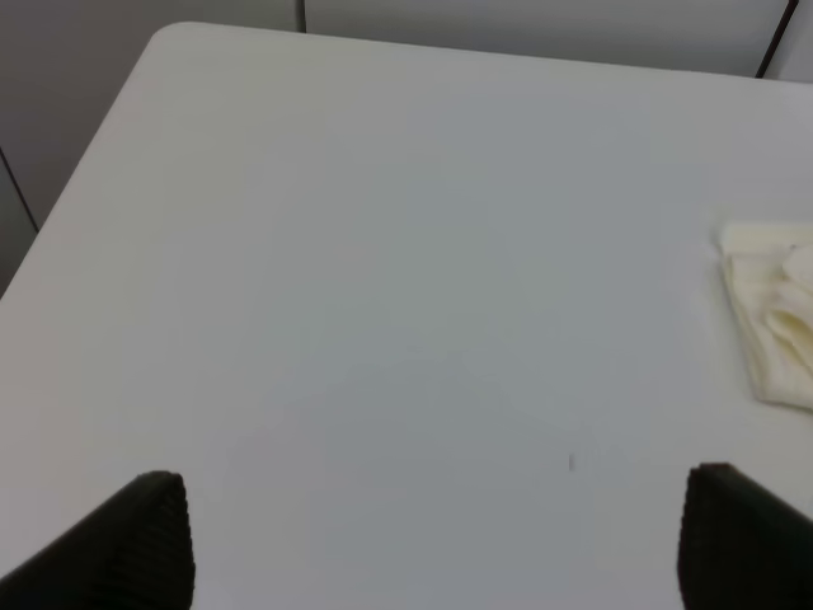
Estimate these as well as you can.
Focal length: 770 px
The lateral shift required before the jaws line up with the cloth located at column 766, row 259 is 0.218 m right.
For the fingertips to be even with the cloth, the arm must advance 0.355 m.
